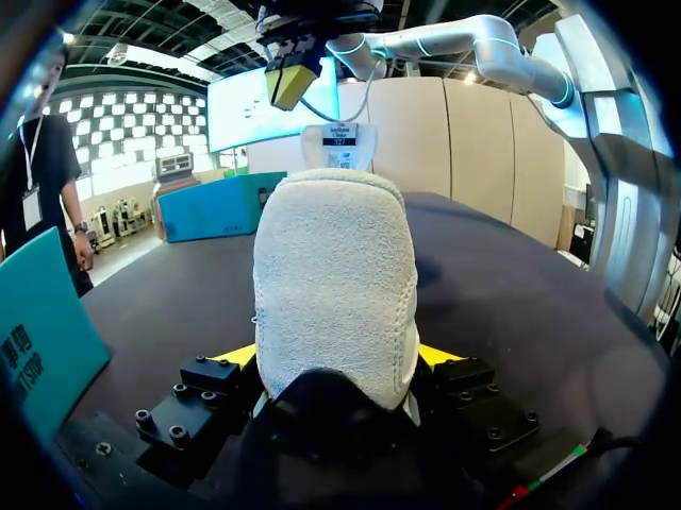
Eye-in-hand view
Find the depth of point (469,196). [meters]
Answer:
~2.019 m
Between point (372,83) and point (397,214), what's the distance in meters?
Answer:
~2.486 m
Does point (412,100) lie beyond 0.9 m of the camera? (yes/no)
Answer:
Yes
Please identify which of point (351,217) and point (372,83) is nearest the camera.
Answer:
Point (351,217)
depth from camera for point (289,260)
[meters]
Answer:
~0.081 m
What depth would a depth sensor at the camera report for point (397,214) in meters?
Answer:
~0.082 m
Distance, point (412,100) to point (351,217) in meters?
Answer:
~2.410 m
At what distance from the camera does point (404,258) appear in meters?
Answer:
~0.081 m
